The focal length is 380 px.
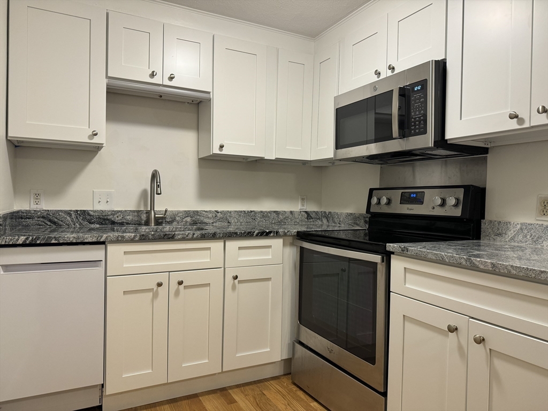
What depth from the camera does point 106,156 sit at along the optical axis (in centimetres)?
232

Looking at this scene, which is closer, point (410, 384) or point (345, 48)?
point (410, 384)

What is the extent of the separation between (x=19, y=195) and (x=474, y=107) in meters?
2.35

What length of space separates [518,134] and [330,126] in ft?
3.76

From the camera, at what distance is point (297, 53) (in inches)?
103

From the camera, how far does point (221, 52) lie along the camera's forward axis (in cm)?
235

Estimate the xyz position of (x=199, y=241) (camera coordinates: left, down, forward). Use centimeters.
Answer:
(40, 19, 202)

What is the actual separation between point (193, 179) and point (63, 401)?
1.44 meters

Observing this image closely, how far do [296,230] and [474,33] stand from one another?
1322 mm

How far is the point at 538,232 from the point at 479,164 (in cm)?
43

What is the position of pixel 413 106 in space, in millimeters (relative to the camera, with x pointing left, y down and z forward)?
(-663, -470, 1786)

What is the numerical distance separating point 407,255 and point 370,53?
4.04 ft

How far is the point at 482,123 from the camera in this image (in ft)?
5.08

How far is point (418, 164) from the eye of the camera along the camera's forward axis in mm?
2191

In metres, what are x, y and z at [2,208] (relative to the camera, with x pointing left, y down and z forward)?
(1.29, 0.01, 1.78)

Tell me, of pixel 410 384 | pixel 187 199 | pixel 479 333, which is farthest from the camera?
pixel 187 199

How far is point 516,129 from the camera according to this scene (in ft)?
4.74

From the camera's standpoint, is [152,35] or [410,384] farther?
[152,35]

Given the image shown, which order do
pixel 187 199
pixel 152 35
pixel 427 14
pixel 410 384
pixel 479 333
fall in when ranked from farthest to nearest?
1. pixel 187 199
2. pixel 152 35
3. pixel 427 14
4. pixel 410 384
5. pixel 479 333

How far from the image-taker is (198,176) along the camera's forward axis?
2.59 meters

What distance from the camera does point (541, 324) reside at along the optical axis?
42.4 inches

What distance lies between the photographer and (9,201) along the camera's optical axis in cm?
195

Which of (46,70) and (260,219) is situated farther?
(260,219)
